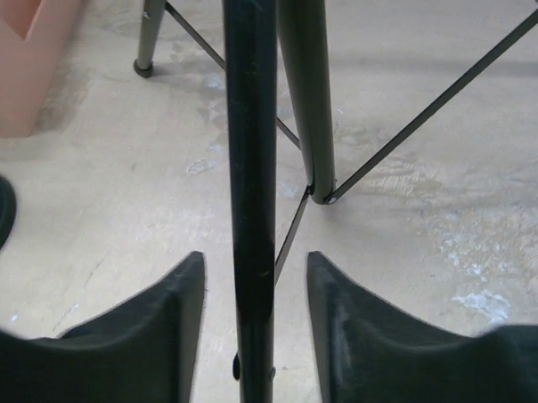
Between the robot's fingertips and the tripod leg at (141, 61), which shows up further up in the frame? The tripod leg at (141, 61)
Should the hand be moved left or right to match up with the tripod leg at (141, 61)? Left
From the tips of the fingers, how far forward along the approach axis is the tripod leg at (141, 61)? 10.2 inches
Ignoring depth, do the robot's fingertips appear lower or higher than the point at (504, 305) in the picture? Higher
